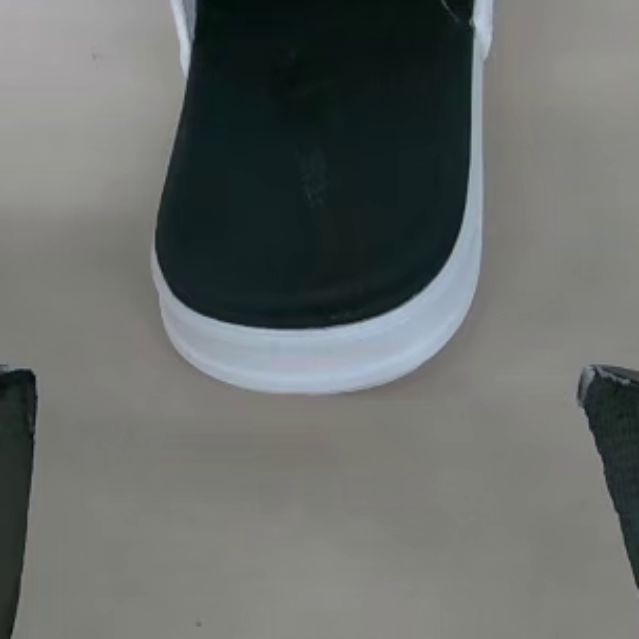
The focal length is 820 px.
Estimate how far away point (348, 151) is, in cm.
20.0
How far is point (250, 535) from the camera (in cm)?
16.6
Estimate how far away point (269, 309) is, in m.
0.18
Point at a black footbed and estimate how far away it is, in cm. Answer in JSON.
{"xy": [315, 191], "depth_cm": 19.5}
